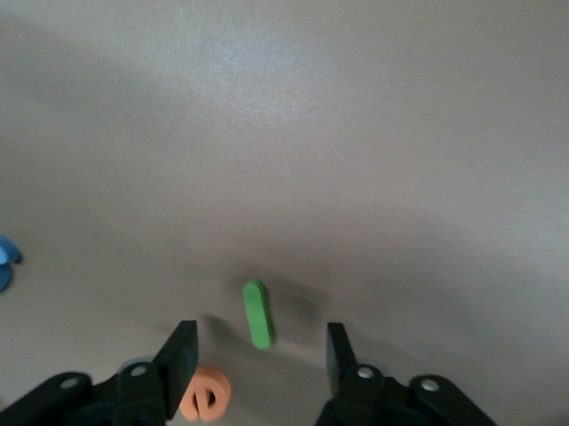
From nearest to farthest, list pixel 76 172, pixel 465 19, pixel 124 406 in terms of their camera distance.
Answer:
1. pixel 124 406
2. pixel 465 19
3. pixel 76 172

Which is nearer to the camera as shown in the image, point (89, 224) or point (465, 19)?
point (465, 19)

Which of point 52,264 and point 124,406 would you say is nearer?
point 124,406

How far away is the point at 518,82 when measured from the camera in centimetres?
14.4

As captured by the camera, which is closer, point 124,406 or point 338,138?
point 124,406

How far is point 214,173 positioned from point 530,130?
14.0cm

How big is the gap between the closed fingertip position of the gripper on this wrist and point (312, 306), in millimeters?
28

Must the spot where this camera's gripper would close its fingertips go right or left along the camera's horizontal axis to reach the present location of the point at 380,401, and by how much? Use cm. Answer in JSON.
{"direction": "right", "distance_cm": 3.9}

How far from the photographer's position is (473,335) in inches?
6.32

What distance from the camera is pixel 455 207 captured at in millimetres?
153

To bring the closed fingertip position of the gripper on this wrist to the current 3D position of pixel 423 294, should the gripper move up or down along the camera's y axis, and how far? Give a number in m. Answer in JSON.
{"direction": "up", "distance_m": 0.022}

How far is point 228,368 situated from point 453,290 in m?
0.117

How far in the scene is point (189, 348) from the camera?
146mm

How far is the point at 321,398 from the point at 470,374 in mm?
73

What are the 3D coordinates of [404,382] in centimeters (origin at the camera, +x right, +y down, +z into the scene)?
(5.7, 8.2, 16.7)

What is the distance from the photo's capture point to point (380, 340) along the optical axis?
165mm

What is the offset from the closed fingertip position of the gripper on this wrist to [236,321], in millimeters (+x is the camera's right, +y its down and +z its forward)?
(-14, -7, 6)

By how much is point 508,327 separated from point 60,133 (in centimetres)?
23.1

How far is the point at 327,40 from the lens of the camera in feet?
0.489

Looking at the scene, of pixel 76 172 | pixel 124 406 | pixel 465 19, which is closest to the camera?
pixel 124 406

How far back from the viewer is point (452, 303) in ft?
0.523

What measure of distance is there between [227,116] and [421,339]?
13.9 centimetres

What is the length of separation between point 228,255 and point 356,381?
8.3 centimetres

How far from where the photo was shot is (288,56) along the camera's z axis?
0.151m

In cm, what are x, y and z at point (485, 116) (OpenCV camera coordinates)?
(8.6, -4.2, 14.7)

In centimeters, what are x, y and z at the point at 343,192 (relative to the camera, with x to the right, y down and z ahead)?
(2.6, -1.0, 15.7)

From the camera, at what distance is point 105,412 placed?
102mm
